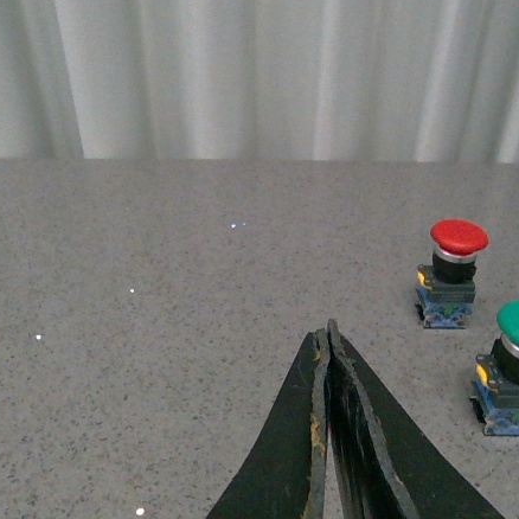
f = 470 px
Q1. Hey, how wide's the red-capped button? Measure in inches.
A1. 1.5

Q2. what depth is the red-capped button at
Measure in inches.
A2. 12.6

